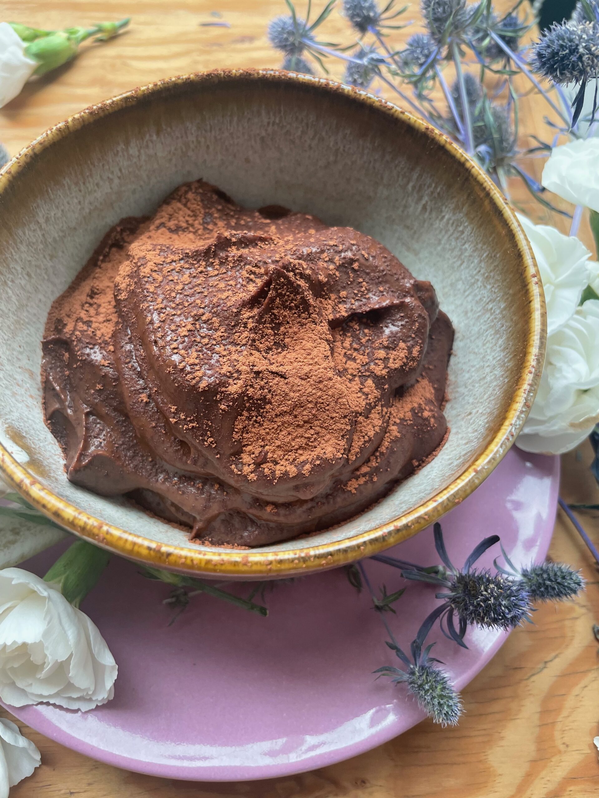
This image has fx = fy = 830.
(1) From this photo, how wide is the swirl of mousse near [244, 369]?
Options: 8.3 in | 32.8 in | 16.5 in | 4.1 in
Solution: 4.1 in
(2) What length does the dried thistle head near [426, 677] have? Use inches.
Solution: 0.9 in
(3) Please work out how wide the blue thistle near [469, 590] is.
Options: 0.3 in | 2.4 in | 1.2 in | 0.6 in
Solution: 1.2 in
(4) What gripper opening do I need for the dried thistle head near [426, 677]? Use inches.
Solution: 0.5 in
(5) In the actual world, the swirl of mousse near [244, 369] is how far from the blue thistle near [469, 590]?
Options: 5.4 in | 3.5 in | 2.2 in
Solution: 3.5 in
